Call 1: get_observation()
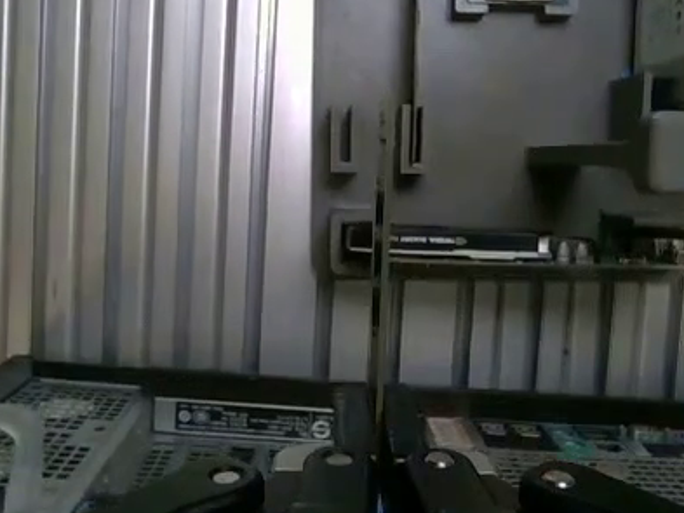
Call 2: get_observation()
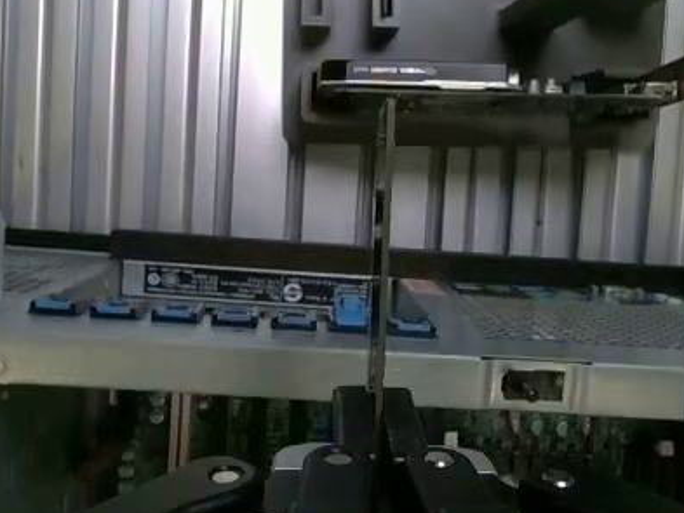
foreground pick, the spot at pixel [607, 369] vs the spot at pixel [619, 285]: The spot at pixel [607, 369]
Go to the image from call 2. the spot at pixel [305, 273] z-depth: 365 mm
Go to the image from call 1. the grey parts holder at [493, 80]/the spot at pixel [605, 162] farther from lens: The grey parts holder at [493, 80]
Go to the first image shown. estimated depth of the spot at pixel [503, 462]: 325 mm
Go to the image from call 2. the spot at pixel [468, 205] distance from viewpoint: 389 mm
